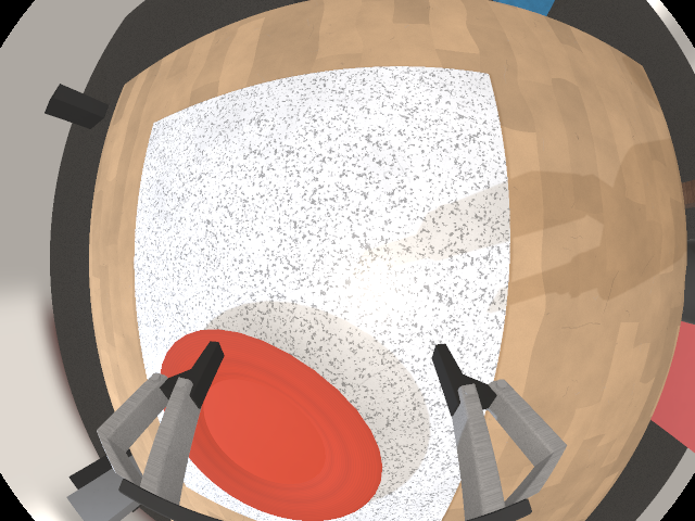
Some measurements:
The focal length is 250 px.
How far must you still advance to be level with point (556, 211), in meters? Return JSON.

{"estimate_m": 0.037}

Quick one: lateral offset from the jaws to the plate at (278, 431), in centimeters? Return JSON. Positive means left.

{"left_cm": 3.8}

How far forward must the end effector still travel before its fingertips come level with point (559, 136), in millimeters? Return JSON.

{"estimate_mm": 57}

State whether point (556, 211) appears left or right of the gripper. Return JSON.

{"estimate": "right"}

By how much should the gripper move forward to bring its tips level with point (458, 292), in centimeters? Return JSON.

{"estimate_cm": 2.8}

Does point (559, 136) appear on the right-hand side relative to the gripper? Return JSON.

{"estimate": true}

